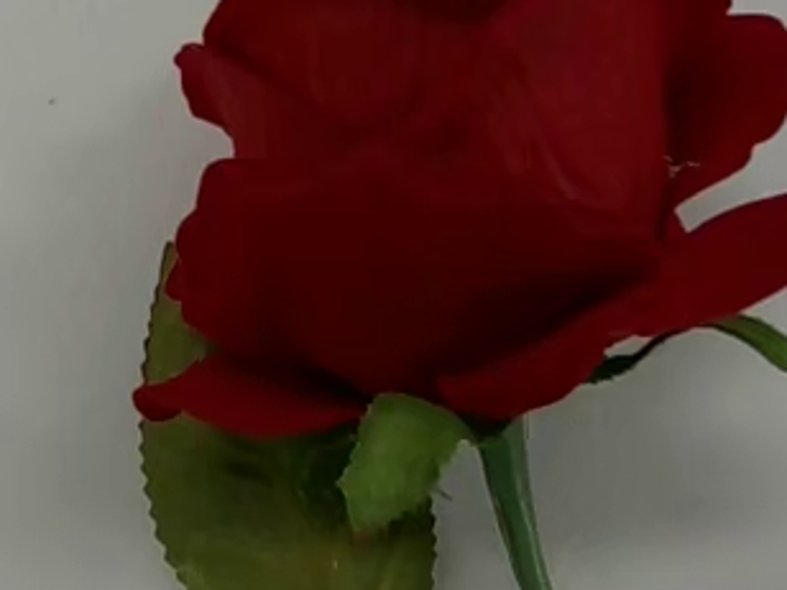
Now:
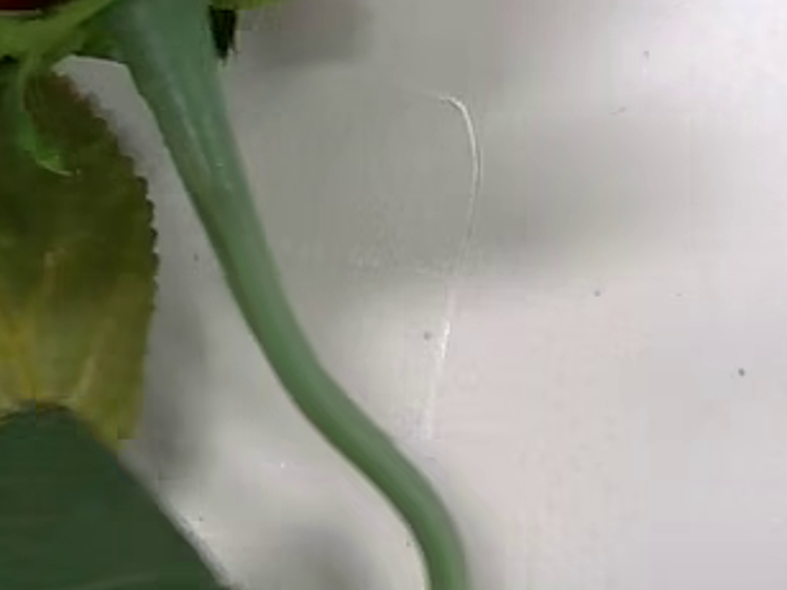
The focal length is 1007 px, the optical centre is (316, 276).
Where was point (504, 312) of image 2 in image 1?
[600, 562]
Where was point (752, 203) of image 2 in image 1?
[783, 513]
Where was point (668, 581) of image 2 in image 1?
out of view
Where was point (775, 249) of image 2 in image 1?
out of view
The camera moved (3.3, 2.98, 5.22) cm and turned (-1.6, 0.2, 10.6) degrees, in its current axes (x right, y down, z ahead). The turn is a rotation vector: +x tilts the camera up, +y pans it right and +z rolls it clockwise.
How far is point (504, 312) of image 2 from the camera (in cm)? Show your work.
In image 1: (600, 562)
Lens distortion: small
With the camera's turn undone = (600, 562) rotated by (1.6, -0.2, -10.6) degrees = (639, 476)
Parallax in y = 476 − 312 = 164 px
Pixels from centre = 476 − 276 = 200 px
Depth = (focal length × move down − pixels from centre × move ahead) / parallax = (1007 × 2.98 − 200 × 5.22) / 164 = (3000.86 − 1044) / 164 = 1956.86 / 164 = 11.9 cm
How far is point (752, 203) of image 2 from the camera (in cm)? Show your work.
In image 1: (783, 513)
Lens distortion: small
With the camera's turn undone = (783, 513) rotated by (1.6, -0.2, -10.6) degrees = (809, 395)
Parallax in y = 395 − 203 = 192 px
Pixels from centre = 395 − 276 = 119 px
Depth = (focal length × move down − pixels from centre × move ahead) / parallax = (1007 × 2.98 − 119 × 5.22) / 192 = (3000.86 − 621.18) / 192 = 2379.68 / 192 = 12.4 cm
